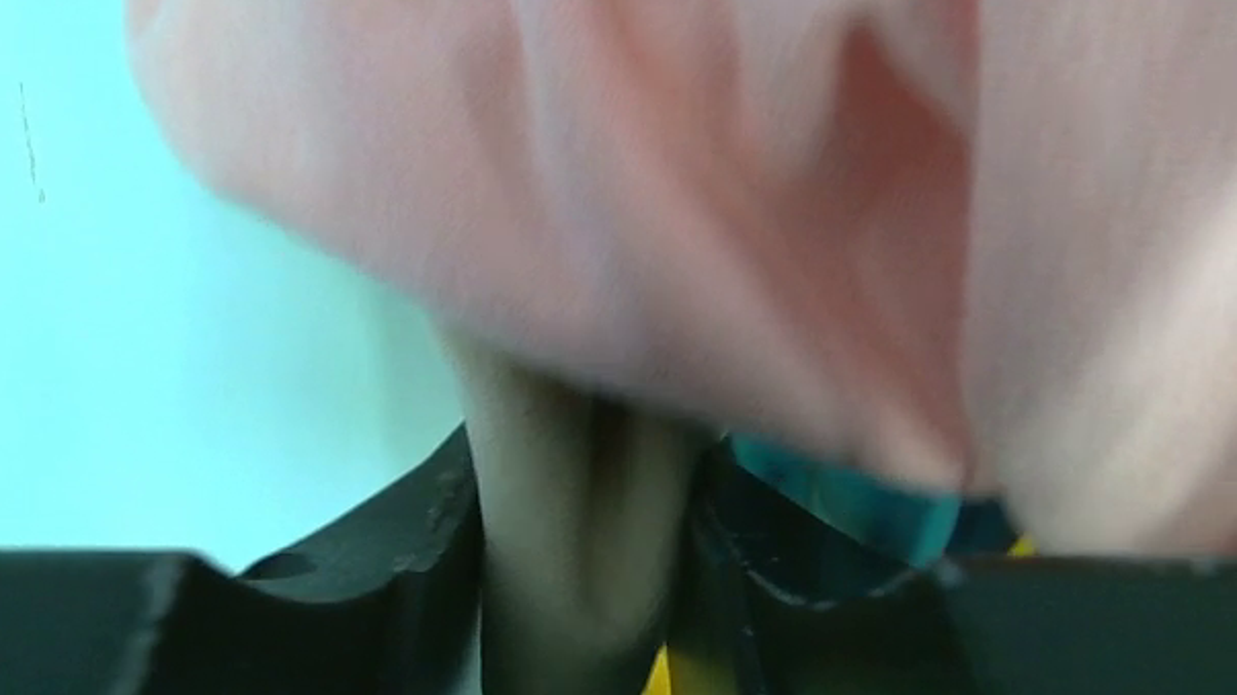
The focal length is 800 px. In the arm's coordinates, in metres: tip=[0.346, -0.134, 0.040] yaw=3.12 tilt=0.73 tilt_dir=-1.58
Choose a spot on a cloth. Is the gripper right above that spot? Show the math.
Cloth: pixel (815, 138)
Where the gripper would land: (577, 419)
Gap right in the image ≈ 0.027 m
Gap up in the image ≈ 0.047 m
Image right, in the arm's axes = (cos(yaw), sin(yaw)) = (cos(3.12), sin(3.12)) = (-1.000, 0.022)
Image up, in the arm's axes = (-sin(yaw), cos(yaw)) = (-0.022, -1.000)
Move = gap right · image right + gap up · image up = 0.027 · (-1.000, 0.022) + 0.047 · (-0.022, -1.000) = (-0.028, -0.046) m
New position = tip + move = (0.346, -0.134) + (-0.028, -0.046) = (0.318, -0.180) m
Distance to move = √((-0.028)² + (-0.046)²) = 0.054 m
Lined up (within 0.02 m)? 0.054 ≥ 0.02, so no
